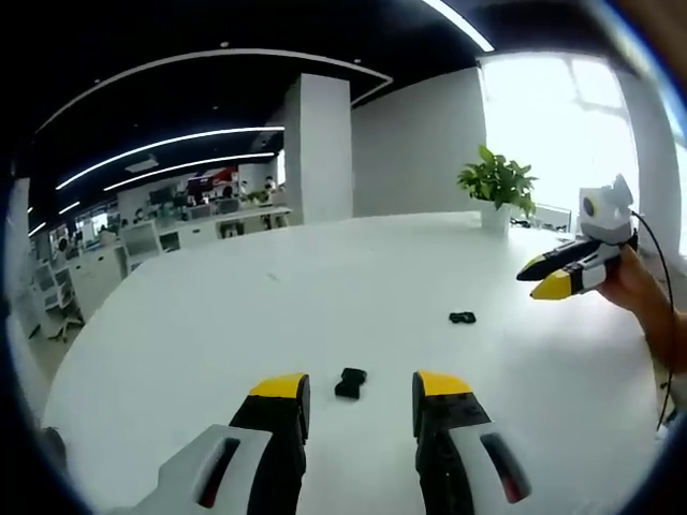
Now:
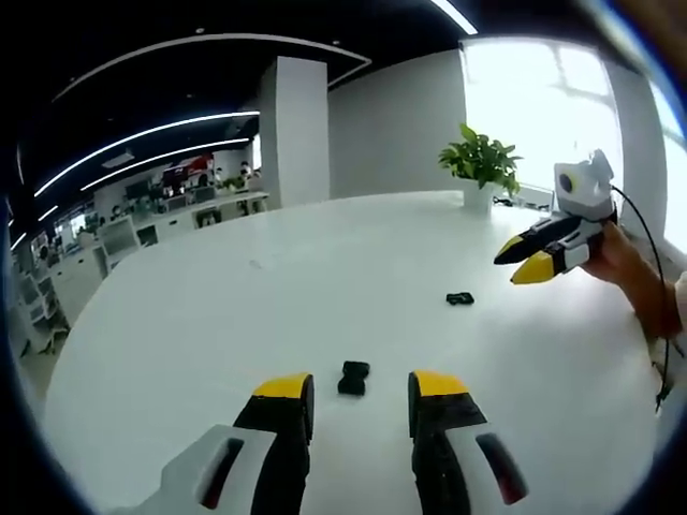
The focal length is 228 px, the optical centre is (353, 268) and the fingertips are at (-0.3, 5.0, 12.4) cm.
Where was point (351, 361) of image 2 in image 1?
[350, 368]
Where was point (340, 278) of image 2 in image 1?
[352, 293]
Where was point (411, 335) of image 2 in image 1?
[413, 348]
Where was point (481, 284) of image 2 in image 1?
[489, 305]
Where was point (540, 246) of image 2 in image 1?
[560, 265]
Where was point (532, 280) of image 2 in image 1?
[551, 297]
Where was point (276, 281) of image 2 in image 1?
[290, 293]
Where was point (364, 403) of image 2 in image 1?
[359, 406]
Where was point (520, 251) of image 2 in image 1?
[541, 269]
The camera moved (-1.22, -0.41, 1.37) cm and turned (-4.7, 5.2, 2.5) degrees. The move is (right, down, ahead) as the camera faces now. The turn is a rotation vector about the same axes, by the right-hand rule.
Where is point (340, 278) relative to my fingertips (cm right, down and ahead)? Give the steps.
Same point in image 1: (352, 293)
Lens distortion: small
Corrected for the turn = (352, 293) rotated by (4.7, -5.2, -2.5) degrees = (332, 275)
Disparity in x = 332 - 340 = -8 px, too small to triangulate
Depth by eye: about 30.8 cm
Right of the camera = (x - centre x) * depth / focal length = (340 - 353) * 30.8 / 228 = -1.8 cm
Down from the camera = (y - centre y) * depth / focal length = (278 - 268) * 30.8 / 228 = 1.4 cm
From the fingertips = (right, down, depth) - fingertips = (-1.8, 1.4, 30.8) - (-0.3, 5.0, 12.4) = (-1.5, -3.6, 18.4) cm
Between the fingers? no
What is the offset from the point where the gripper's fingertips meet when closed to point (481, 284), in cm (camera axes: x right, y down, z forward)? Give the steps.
Same point in image 1: (489, 305)
Lens distortion: too large to triangulate
Depth by eye: about 27.6 cm
Right of the camera: about 17.6 cm
Down from the camera: about 2.2 cm
From the fingertips = (right, down, depth) - fingertips = (17.6, 2.2, 27.6) - (-0.3, 5.0, 12.4) = (17.9, -2.8, 15.2) cm
Between the fingers? no
